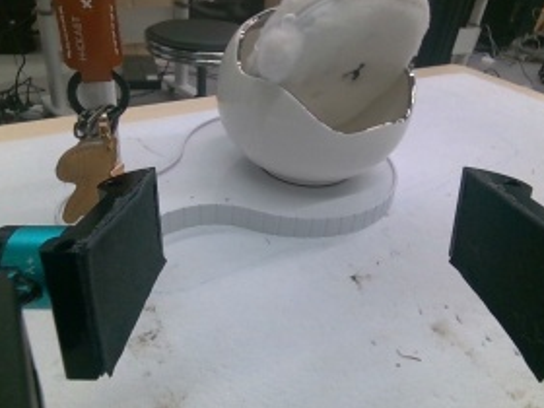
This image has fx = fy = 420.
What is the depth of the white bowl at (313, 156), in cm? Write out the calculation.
Actual size ≈ 12.2 cm
Edge pixels: (219, 69), (393, 147)
Size in pixels = √((393 - 219)² + (147 - 69)²) = 191 px
Distance = focal length × actual size / size in pixels = 420 × 12.2 / 191 = 26.8 cm
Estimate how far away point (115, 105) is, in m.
0.22
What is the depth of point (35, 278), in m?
0.08
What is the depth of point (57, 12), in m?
0.19
